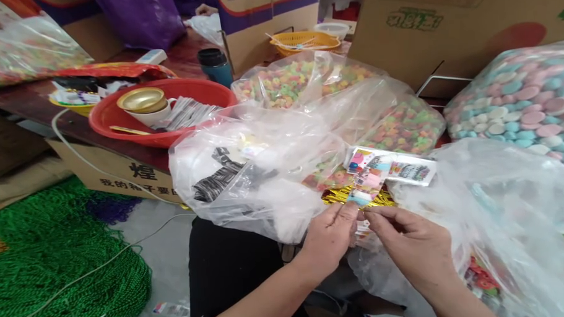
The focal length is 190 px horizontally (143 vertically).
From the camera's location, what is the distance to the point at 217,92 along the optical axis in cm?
53.2

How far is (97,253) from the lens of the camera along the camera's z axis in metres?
0.845

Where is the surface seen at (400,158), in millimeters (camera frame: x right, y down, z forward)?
(210, -1, 332)

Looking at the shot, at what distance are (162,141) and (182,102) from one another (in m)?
0.183

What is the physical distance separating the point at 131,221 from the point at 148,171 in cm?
58.1

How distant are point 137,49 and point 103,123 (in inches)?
30.63

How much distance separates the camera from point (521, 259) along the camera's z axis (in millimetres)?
191

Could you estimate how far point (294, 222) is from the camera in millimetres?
279

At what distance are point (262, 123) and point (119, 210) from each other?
1.128 meters

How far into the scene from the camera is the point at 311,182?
0.353m

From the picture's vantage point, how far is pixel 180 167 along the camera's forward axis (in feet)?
1.103

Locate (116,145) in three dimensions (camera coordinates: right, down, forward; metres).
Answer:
(-0.399, -0.034, 0.520)

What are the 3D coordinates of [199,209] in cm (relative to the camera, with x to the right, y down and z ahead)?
(-12.5, 10.4, 29.4)

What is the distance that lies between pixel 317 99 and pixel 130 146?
478 millimetres

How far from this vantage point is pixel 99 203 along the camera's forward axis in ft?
3.353

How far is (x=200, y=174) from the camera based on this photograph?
0.344m

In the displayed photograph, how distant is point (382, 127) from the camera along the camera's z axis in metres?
0.458

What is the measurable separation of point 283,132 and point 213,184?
0.182 m
